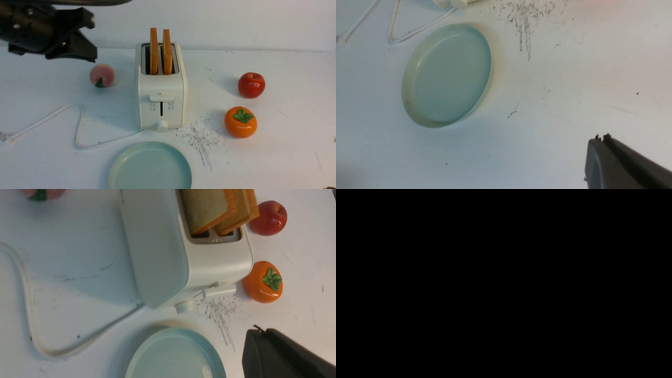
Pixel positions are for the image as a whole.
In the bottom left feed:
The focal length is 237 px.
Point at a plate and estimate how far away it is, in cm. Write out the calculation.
Pixel: (176, 357)
Edge pixels: (134, 352), (217, 352)
Apparent size = 217 - 134 = 83 px
Physical size ≈ 14.8 cm
Depth = focal length · physical size / apparent size = 237 · 14.8 / 83 = 42.3 cm
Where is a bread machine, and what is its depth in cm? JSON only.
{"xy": [157, 248], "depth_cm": 32.2}
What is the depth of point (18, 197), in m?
0.356
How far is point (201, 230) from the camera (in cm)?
28.6
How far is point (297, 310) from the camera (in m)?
0.580
